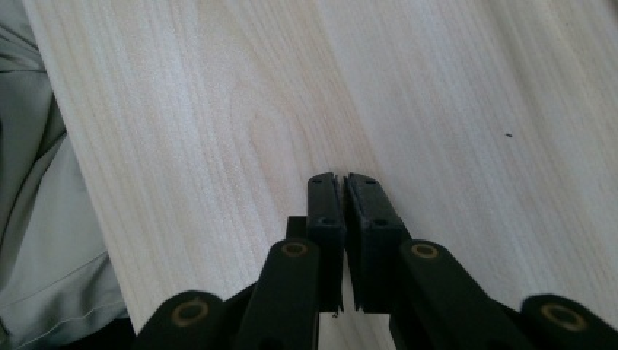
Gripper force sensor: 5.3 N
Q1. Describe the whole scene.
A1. A black two-fingered gripper reaches in from the bottom over a light wood-grain surface. The surface is nearly bare, with only a tiny dark speck on the right. Wrinkled grey fabric can be seen past the surface's edge on the left.

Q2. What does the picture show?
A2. A black robotic gripper with its fingers close together is over a pale wood-grain surface, with grey fabric at the left edge.

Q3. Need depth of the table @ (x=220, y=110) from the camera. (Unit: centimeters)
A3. approximately 11.6 cm

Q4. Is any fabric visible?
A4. Yes, there is some grey fabric at the left.

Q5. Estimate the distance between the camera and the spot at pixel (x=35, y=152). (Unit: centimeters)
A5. approximately 21.2 cm

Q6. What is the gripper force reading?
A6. 5.3 N

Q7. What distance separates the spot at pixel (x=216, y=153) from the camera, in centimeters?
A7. approximately 11.6 cm

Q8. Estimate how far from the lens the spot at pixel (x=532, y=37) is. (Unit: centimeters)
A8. approximately 10.9 cm

